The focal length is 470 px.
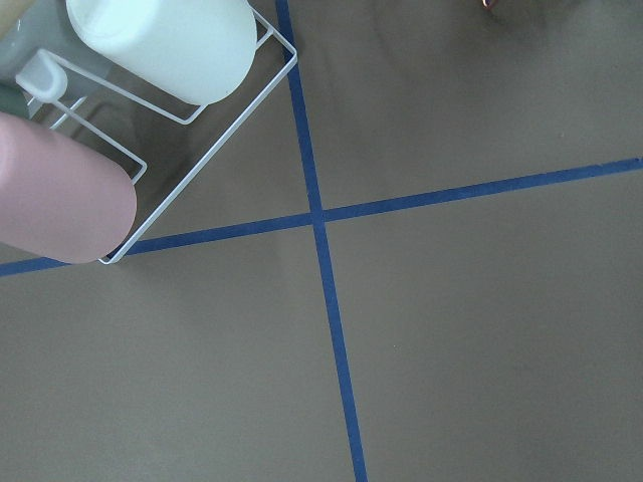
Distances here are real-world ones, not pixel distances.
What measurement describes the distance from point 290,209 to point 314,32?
0.144 m

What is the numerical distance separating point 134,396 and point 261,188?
0.204 meters

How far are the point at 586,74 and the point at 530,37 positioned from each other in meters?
0.054

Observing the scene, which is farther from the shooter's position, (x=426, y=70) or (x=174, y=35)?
(x=426, y=70)

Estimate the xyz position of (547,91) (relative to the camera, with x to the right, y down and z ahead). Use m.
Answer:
(0.182, -0.123, 0.378)

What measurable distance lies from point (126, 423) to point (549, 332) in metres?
0.361

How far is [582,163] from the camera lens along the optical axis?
1.249 ft

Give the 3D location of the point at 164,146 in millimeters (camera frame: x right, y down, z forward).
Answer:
(-129, -80, 382)

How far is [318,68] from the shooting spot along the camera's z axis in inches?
14.90

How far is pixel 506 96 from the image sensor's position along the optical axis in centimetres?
37.9

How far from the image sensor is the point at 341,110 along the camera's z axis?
0.380m

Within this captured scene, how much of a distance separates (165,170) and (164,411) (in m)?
0.201

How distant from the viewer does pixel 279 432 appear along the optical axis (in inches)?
15.42

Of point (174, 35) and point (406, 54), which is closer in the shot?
point (174, 35)

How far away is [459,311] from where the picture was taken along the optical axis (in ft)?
1.269

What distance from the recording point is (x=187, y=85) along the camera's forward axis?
10.79 inches

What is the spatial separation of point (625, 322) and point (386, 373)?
203mm

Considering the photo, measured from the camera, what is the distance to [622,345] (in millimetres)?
387

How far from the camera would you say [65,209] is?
0.273 meters

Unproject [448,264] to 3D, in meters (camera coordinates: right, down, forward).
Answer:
(0.104, 0.017, 0.385)
